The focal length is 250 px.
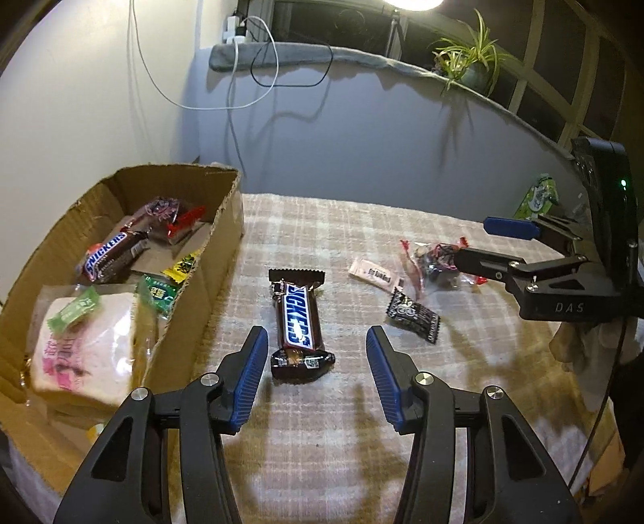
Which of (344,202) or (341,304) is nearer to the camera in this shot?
(341,304)

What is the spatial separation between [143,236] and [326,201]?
0.201 m

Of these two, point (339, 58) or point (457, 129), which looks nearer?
point (339, 58)

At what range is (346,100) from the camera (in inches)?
20.34

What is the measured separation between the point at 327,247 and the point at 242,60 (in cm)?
53.7

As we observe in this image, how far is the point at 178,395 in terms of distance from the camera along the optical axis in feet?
0.232

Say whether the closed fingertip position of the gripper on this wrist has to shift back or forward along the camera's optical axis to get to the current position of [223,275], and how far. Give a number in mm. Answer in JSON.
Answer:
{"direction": "forward", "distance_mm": 54}

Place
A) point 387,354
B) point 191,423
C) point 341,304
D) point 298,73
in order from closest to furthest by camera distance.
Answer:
1. point 191,423
2. point 387,354
3. point 341,304
4. point 298,73

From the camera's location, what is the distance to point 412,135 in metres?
0.577

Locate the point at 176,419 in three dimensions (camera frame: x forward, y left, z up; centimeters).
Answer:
(6.2, 4.8, -5.1)

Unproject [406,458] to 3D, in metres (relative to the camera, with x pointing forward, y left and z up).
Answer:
(0.117, -0.057, -0.122)

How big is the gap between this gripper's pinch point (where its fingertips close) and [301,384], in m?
0.045

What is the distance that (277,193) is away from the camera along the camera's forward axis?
72.1cm

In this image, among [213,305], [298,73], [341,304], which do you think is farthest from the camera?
[298,73]

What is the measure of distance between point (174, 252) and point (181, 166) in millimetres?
80

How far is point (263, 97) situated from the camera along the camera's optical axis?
0.504 m

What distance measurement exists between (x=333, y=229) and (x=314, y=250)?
38 mm

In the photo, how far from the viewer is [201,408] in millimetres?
61

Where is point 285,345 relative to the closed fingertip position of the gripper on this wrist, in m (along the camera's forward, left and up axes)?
(0.018, 0.020, -0.013)

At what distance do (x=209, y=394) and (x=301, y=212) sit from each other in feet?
0.718

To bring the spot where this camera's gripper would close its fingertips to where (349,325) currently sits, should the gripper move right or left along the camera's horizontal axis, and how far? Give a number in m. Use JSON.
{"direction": "right", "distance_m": 0.024}

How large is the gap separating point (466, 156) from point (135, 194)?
810 mm

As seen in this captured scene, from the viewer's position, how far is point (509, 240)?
0.300 meters

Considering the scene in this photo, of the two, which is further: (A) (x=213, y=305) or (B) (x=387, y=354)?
(A) (x=213, y=305)

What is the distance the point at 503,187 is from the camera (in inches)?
26.09

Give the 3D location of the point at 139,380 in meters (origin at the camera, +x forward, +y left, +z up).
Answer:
(0.101, 0.100, -0.063)

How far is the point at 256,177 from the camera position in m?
0.682
